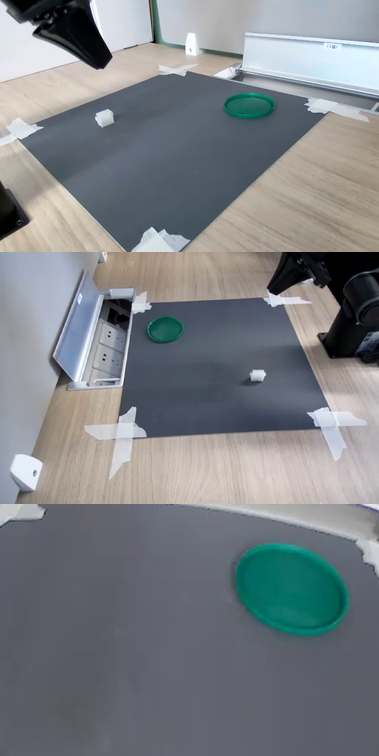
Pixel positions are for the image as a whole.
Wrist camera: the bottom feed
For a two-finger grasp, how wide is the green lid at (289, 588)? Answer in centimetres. 8.8 centimetres
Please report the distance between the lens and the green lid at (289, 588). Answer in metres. 0.302 metres
